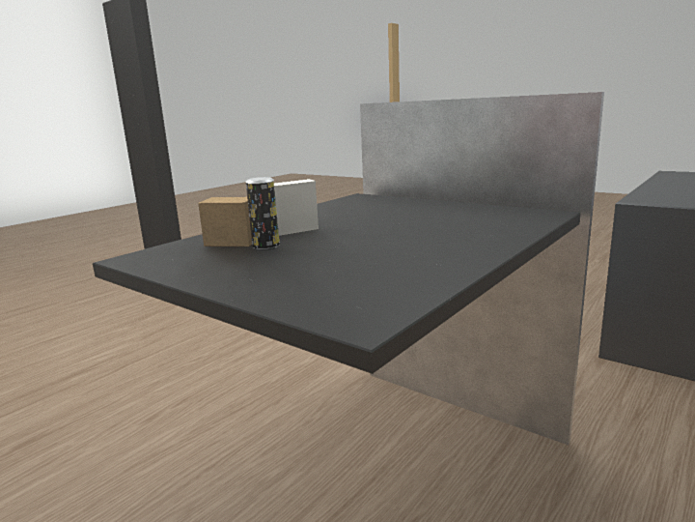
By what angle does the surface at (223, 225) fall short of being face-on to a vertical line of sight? 90°
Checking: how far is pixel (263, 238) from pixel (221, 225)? 10.2 centimetres
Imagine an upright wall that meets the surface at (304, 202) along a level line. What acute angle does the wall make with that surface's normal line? 90°
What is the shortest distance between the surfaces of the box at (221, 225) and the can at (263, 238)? 1.1 centimetres
